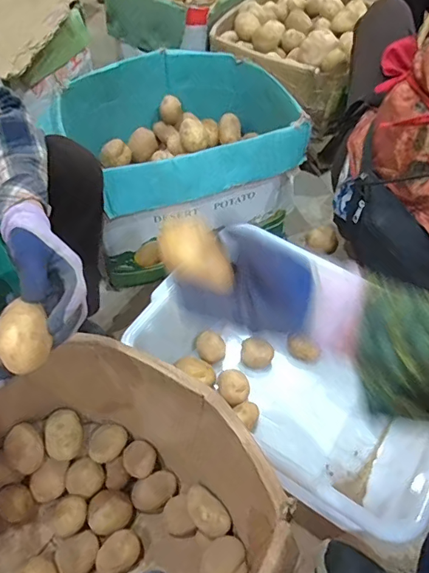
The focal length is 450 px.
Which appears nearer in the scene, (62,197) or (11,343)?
(11,343)

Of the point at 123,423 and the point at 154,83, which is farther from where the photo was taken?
the point at 154,83

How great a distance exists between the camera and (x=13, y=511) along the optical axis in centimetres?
69.6

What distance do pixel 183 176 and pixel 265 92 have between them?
1.259 ft

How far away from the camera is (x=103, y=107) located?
104.7cm

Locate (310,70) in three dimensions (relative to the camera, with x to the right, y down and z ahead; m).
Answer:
(0.237, -0.536, 1.116)

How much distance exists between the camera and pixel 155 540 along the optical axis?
721 millimetres

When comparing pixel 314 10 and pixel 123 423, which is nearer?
pixel 123 423

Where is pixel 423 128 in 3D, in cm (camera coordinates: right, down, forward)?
(30.7, -23.3, 66.2)

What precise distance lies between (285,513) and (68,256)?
0.357 m

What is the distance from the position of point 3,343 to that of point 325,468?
1.992 ft

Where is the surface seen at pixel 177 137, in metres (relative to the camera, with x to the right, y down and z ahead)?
(-0.088, -0.354, 1.072)

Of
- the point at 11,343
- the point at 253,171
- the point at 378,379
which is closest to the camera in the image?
the point at 378,379

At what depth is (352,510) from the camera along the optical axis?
0.579 meters

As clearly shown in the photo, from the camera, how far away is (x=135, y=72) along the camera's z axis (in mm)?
1038

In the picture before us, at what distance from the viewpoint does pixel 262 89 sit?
103.2 centimetres

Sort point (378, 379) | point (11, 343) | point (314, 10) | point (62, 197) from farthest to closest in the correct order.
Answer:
point (314, 10) → point (62, 197) → point (11, 343) → point (378, 379)

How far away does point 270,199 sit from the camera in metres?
0.972

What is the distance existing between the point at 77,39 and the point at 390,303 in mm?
1222

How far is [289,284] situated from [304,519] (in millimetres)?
548

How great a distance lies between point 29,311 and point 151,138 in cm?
75.1

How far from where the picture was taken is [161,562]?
2.283ft

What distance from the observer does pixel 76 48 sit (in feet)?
3.997
